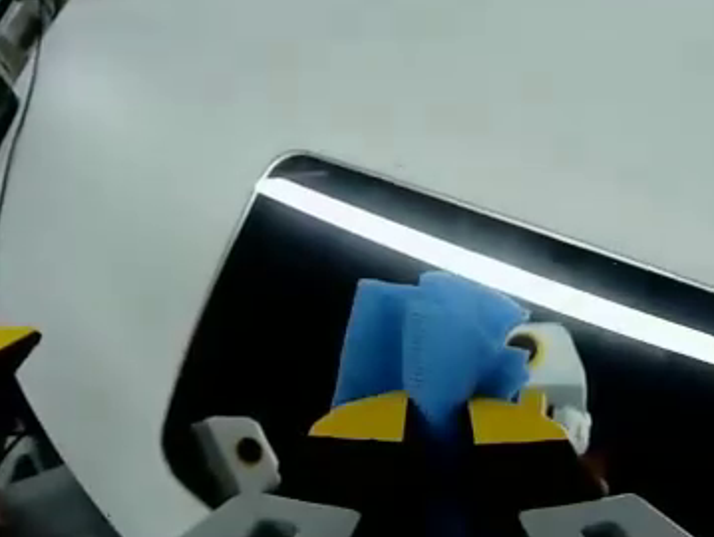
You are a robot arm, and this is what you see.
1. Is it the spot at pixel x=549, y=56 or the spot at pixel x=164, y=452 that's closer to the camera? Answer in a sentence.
The nearer one is the spot at pixel x=549, y=56.
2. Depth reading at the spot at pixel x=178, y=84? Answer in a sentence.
The spot at pixel x=178, y=84 sits about 230 millimetres away.
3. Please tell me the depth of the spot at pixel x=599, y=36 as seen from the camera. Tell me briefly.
140 millimetres.
